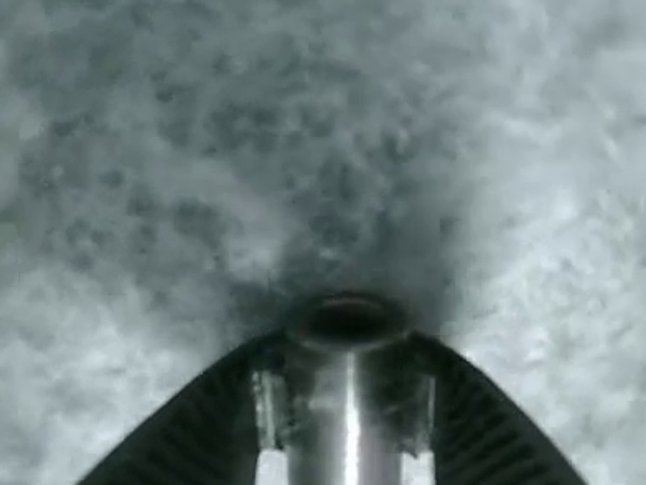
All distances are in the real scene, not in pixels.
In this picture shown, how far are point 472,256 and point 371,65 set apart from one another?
3.0cm

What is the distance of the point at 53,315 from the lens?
10.9 cm

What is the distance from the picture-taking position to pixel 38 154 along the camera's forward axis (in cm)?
10.1

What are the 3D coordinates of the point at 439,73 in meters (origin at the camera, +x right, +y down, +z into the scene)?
(0.015, -0.022, 0.094)

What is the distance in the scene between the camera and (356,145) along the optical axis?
98 millimetres

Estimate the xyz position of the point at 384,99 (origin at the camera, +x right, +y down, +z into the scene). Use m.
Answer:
(0.008, -0.019, 0.096)

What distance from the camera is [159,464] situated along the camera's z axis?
9.2 centimetres

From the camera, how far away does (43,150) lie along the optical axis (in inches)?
3.95

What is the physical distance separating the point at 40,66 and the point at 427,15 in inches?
1.94

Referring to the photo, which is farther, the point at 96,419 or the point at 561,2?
the point at 96,419

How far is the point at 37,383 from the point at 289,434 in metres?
0.038

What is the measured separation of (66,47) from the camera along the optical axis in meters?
0.095

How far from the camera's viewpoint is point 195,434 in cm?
9.7

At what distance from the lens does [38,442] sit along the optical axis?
118mm

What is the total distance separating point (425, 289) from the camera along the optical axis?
10.6 centimetres

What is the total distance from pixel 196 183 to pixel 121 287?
0.063 feet

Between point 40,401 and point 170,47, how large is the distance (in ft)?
0.186

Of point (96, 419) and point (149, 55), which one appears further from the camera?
point (96, 419)

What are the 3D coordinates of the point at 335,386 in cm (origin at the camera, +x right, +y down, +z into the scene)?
(0.2, 1.9, 10.0)
